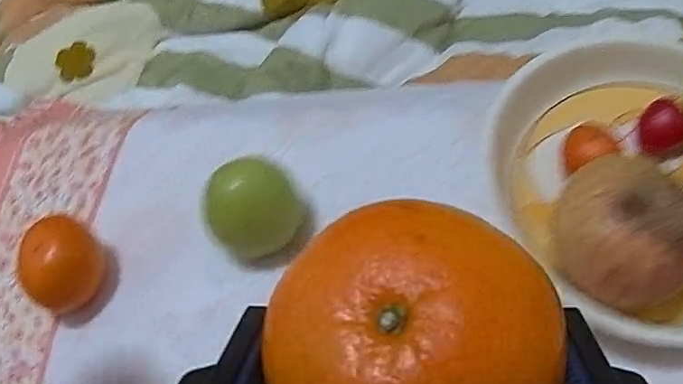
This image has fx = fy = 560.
From the camera's point of view, is the bowl or the green apple at <253, 206> farther away? Reply in plain English.

The bowl.

How much jaw opening does the green apple at <253, 206> require, in cm? Roughly is fine. Reply in plain English.

Probably around 5 cm.

Estimate, in the real 3D scene, the distance from the bowl at <549, 80> to the green apple at <253, 206>. (in cm) Roughly is fine. Reply in plain English.

About 19 cm.

